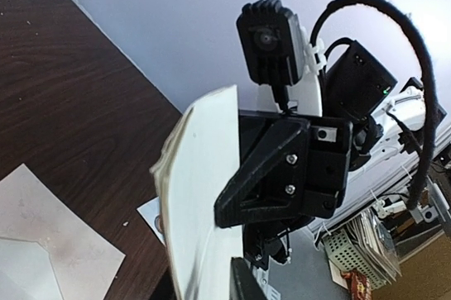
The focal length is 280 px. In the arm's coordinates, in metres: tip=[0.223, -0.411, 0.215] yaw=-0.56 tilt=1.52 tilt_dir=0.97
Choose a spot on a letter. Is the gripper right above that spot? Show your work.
Letter: at (199, 191)
Going straight down, the gripper lands at: (202, 273)
Gap right in the picture: about -0.017 m
Gap up in the picture: about 0.020 m
Picture right, in the arm's axes = (cos(yaw), sin(yaw)) = (cos(-0.56), sin(-0.56)) = (0.847, -0.531)
Picture up, in the arm's axes = (-sin(yaw), cos(yaw)) = (0.531, 0.847)
Move = gap right * picture right + gap up * picture up = -0.017 * (0.847, -0.531) + 0.020 * (0.531, 0.847) = (-0.004, 0.026) m
Target = tip + move = (0.223, -0.411) + (-0.004, 0.026) = (0.219, -0.385) m
Distance to move = sqrt((-0.004)^2 + 0.026^2) = 0.026 m
Lined up (within 0.02 m)? 0.026 >= 0.02, so no
